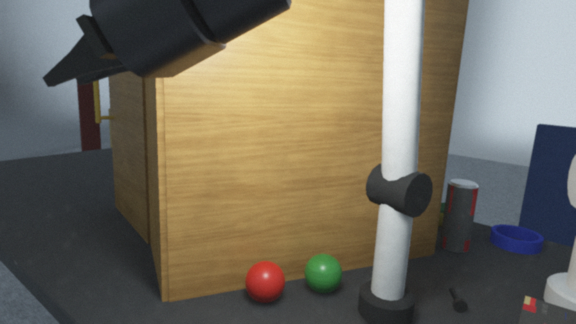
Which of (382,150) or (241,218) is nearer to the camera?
(382,150)

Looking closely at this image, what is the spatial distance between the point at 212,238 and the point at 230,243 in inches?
1.14

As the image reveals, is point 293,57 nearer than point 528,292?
Yes

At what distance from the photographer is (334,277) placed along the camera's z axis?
1.870 ft

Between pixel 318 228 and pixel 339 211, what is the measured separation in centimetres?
4.4

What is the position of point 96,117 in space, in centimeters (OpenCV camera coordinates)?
(-39.2, -9.0, 81.2)

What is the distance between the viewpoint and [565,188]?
1.801 m

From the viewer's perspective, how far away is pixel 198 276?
561 millimetres

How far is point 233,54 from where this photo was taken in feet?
1.677

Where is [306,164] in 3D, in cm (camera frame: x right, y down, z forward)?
(2.7, 0.3, 58.9)

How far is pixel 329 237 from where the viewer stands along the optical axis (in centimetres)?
63.6

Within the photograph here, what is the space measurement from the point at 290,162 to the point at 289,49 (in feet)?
0.524

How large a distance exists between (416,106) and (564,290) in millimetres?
362

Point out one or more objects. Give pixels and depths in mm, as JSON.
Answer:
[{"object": "ball", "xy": [265, 281], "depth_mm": 536}, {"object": "can", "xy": [458, 215], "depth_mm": 729}, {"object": "bolt", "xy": [458, 302], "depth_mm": 555}]

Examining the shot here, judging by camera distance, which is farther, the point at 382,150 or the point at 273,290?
the point at 273,290

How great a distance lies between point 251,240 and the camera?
58.2cm

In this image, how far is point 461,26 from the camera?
2.116 ft

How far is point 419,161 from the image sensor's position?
67.4 cm
